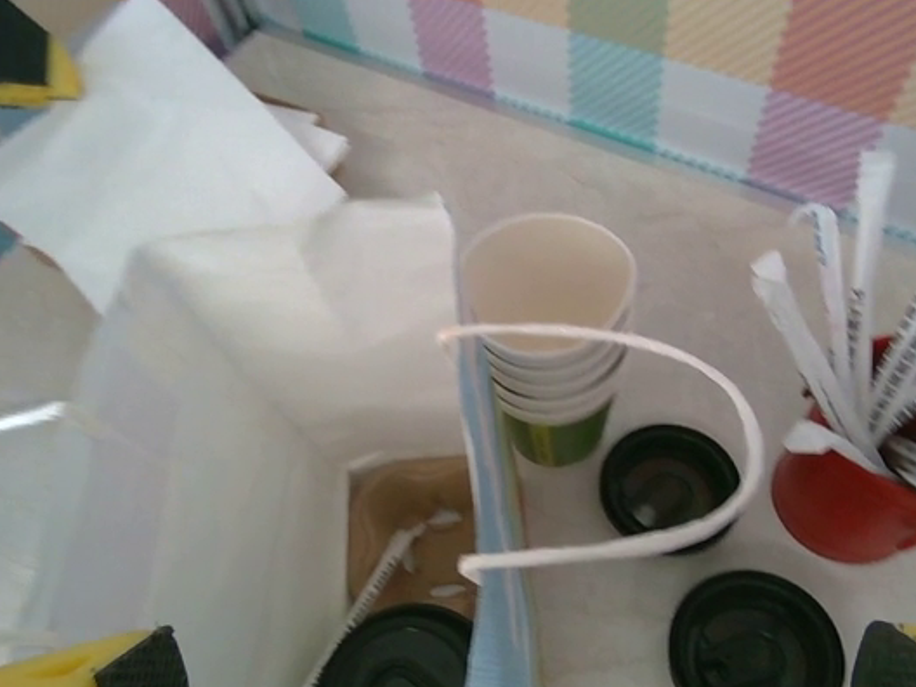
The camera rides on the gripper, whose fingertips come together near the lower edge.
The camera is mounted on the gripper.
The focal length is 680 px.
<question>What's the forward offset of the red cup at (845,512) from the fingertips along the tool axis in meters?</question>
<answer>0.237 metres</answer>
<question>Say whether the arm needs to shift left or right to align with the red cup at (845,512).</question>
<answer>right</answer>
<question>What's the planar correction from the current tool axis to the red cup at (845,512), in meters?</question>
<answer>0.180 metres right; 0.141 metres down</answer>
